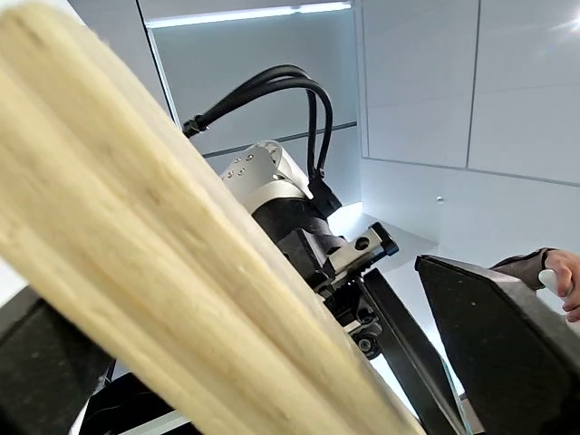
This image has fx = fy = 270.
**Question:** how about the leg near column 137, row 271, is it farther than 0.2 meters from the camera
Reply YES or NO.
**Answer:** NO

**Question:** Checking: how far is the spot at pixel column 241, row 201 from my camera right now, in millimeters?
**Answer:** About 196 millimeters

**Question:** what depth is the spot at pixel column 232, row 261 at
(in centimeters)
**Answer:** About 7.3 centimeters

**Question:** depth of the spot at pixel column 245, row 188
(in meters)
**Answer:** About 0.200 meters

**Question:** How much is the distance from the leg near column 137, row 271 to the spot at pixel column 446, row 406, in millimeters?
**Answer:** About 142 millimeters

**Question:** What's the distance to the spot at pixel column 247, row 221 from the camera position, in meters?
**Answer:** About 0.081 meters

